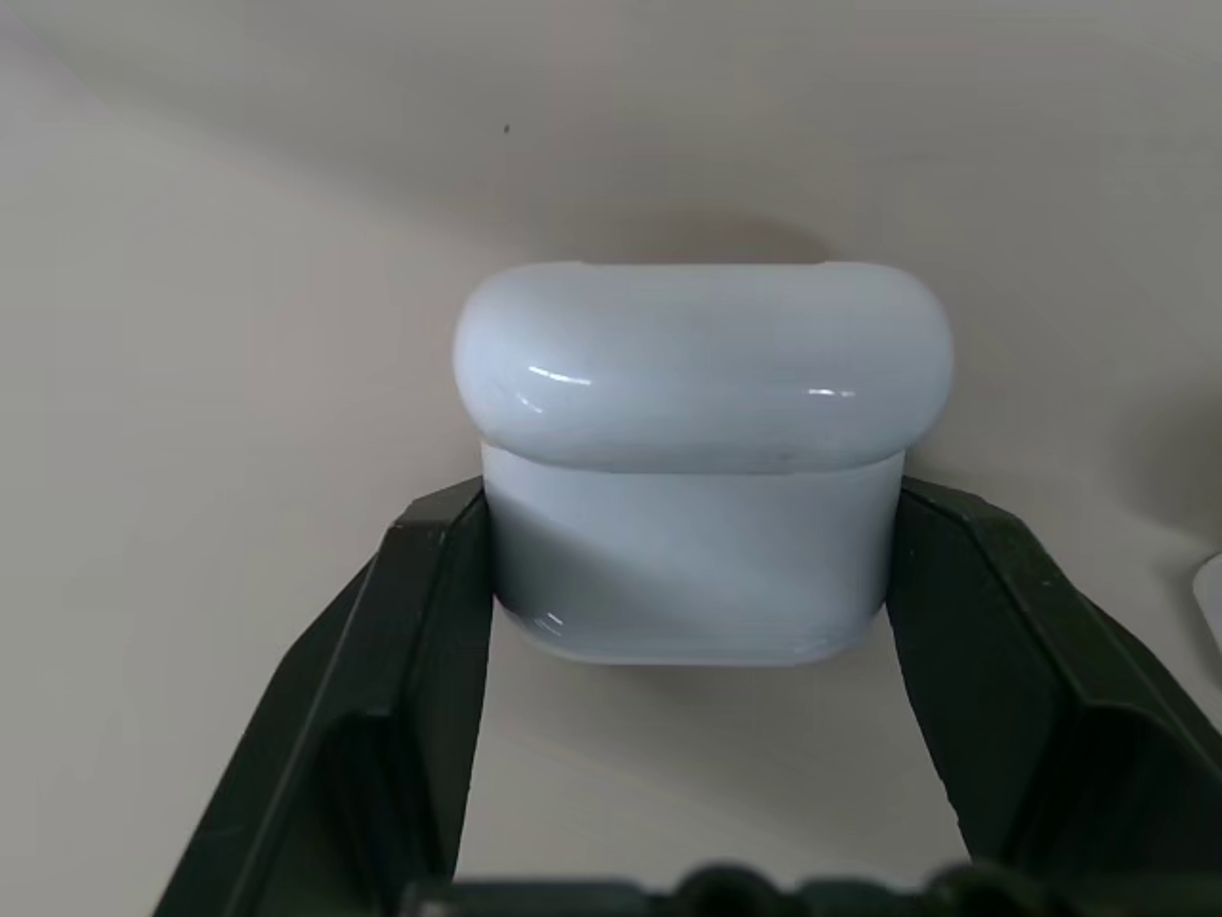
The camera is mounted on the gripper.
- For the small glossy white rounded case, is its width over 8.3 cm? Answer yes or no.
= no
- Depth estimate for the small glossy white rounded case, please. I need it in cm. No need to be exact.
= 8
